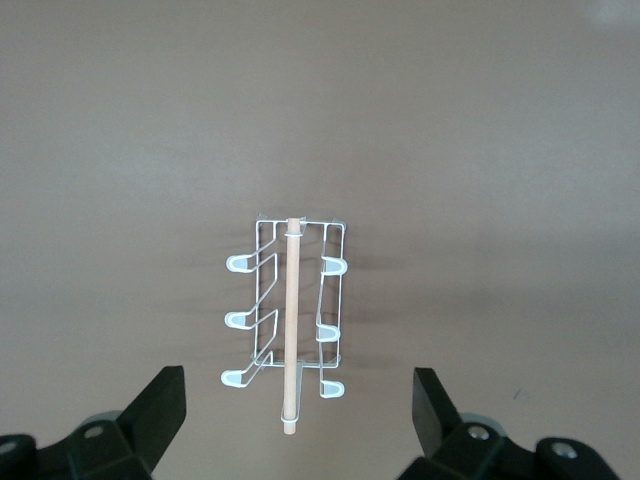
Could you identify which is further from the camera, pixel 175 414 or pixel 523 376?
pixel 523 376

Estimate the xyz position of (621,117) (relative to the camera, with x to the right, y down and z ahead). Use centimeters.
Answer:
(44.8, -19.0, 57.7)

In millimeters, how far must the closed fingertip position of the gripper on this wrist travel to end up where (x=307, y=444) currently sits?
542

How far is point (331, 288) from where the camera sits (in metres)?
0.603

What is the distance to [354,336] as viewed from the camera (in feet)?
2.015

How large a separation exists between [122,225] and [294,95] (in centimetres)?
32.8

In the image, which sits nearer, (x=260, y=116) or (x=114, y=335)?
(x=260, y=116)

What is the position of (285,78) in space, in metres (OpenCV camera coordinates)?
(-0.055, -0.244, 0.568)

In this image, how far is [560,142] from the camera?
581mm

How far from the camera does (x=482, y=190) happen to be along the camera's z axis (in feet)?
1.931

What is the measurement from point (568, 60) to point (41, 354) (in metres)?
0.930

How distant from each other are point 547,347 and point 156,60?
2.453 ft

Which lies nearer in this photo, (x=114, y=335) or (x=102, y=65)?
(x=102, y=65)

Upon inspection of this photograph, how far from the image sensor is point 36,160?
58.0 centimetres

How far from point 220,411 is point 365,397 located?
0.237 meters

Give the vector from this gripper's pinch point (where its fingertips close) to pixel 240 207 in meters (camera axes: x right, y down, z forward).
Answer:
(-0.115, -0.118, 0.426)

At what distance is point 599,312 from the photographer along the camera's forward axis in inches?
24.07

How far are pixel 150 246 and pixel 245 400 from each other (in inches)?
11.35

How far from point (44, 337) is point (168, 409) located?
2.038 ft

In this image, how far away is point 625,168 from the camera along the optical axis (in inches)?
23.06

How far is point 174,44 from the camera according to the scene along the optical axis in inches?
22.12

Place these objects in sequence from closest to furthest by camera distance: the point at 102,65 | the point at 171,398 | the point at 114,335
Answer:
1. the point at 171,398
2. the point at 102,65
3. the point at 114,335

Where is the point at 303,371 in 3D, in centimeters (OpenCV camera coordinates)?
(-3.2, 20.4, 62.1)

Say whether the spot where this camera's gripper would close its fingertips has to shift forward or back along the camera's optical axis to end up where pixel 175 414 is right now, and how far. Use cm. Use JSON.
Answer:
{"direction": "back", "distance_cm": 2.1}

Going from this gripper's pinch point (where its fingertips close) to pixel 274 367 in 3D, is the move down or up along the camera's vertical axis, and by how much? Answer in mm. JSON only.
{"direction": "down", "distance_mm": 135}

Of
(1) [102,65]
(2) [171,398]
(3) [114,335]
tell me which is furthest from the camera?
(3) [114,335]

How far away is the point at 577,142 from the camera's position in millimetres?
581
